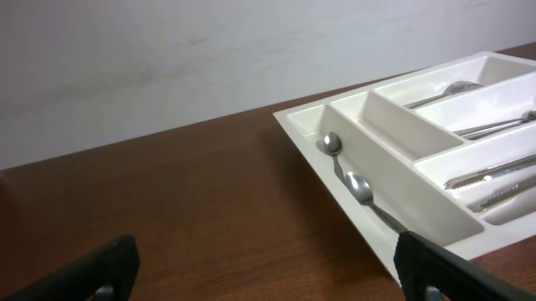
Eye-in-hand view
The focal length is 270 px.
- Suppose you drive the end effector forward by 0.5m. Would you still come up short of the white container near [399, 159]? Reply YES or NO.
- NO
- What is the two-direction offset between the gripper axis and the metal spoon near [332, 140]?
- Go 99mm right and 100mm down.
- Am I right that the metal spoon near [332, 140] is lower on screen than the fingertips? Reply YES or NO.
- NO.
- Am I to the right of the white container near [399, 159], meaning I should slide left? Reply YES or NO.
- NO
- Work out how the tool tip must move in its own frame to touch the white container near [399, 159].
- It's 148mm right, 71mm down and 201mm forward.
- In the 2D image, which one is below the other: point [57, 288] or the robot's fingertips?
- In the 2D image, point [57, 288] is below the robot's fingertips.
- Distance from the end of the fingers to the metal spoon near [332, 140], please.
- About 348mm straight-line.
